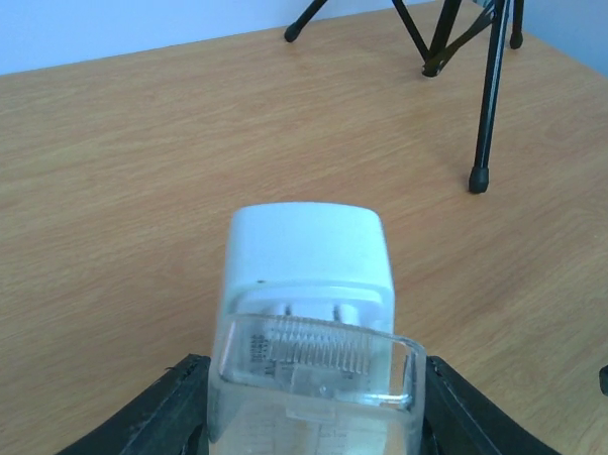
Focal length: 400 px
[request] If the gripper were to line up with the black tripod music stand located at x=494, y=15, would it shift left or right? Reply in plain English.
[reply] The side of the gripper that the black tripod music stand located at x=494, y=15 is on is the right.
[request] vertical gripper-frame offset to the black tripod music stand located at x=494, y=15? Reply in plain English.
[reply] The up/down offset of the black tripod music stand located at x=494, y=15 from the tool axis, in the tool frame, is 0.100 m up.
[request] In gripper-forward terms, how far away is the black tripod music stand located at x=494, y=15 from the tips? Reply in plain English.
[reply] The remaining forward travel before the fingers are even with the black tripod music stand located at x=494, y=15 is 0.341 m.
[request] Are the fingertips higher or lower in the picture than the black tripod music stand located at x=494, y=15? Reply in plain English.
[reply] The fingertips are lower in the picture.
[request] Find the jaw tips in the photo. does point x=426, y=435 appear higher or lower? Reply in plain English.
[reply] Point x=426, y=435 is lower in the photo.
